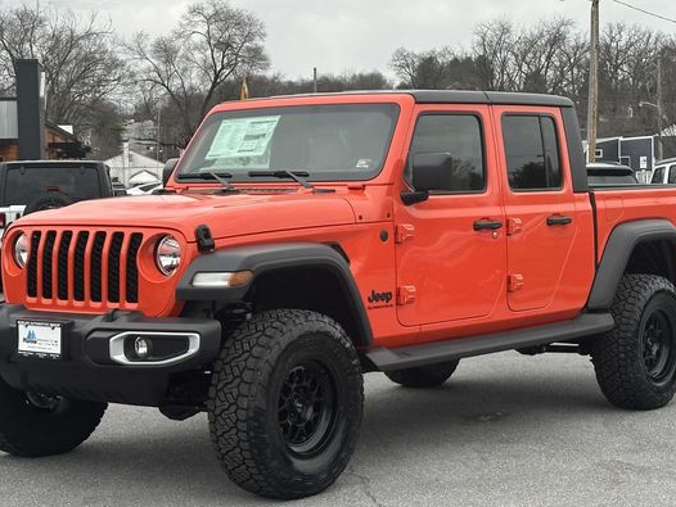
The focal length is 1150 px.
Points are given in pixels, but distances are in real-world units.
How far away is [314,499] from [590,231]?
281 centimetres

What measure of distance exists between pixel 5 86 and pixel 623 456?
75494 millimetres

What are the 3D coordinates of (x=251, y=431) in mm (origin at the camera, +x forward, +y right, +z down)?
(4969, -375, 771)

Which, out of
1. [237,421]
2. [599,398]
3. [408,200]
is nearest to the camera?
[237,421]

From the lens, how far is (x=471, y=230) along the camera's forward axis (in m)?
6.28

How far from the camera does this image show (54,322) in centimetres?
511

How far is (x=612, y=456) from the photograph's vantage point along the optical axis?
6.14 metres

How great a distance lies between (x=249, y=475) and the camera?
16.6 ft

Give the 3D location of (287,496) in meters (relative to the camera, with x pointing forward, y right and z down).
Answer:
(5.19, -0.23, 1.10)

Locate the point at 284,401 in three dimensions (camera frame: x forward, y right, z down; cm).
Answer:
(528, -24, 68)

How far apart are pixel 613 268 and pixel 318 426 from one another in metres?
2.63

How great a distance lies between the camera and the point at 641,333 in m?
7.35

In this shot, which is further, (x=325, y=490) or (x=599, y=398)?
(x=599, y=398)

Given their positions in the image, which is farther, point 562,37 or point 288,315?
point 562,37

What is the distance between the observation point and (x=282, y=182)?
6.08 meters

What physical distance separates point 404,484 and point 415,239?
4.13 ft

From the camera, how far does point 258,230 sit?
206 inches

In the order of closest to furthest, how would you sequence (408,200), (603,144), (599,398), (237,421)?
(237,421) → (408,200) → (599,398) → (603,144)

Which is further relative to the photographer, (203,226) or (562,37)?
(562,37)

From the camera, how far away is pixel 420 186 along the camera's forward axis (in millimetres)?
5924

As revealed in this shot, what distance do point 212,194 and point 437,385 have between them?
9.92 ft

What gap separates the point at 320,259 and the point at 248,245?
0.36m

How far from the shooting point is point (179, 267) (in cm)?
500
